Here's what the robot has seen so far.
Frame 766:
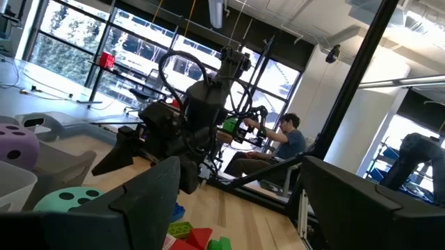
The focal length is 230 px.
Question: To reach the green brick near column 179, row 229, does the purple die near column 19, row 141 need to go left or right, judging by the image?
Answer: Right

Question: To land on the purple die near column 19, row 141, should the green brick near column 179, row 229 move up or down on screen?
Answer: Up

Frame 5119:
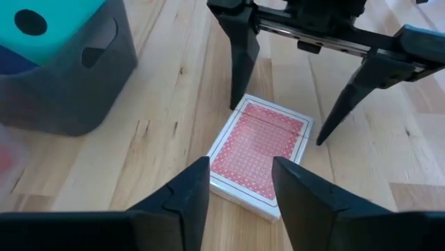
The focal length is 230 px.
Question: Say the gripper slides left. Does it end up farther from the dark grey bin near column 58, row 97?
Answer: No

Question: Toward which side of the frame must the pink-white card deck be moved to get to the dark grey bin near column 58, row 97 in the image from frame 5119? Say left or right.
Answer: Left

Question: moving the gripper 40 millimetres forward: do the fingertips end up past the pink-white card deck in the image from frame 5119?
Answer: No

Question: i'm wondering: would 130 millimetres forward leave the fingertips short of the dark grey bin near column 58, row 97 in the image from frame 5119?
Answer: No

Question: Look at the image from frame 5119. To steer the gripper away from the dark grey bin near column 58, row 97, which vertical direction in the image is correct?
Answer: Down

